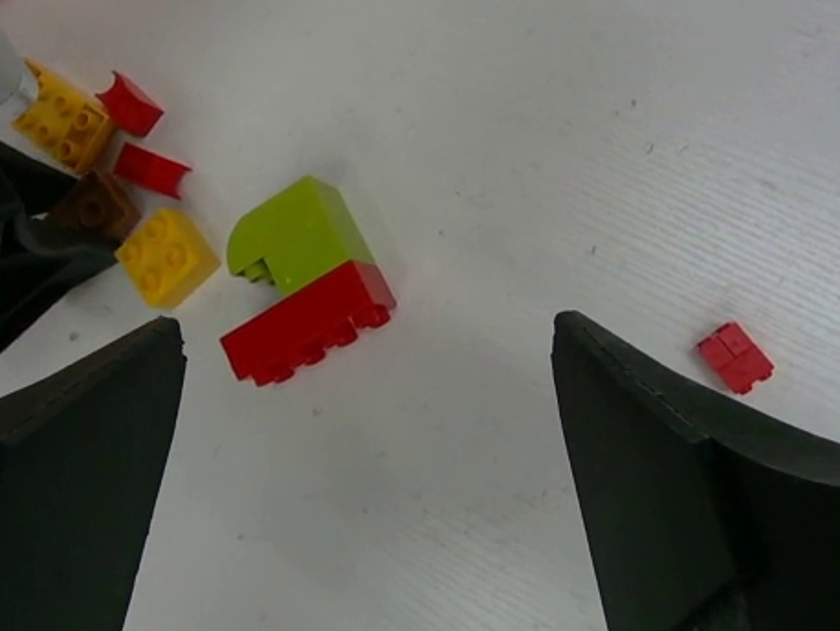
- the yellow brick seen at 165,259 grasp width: 1.4 inches
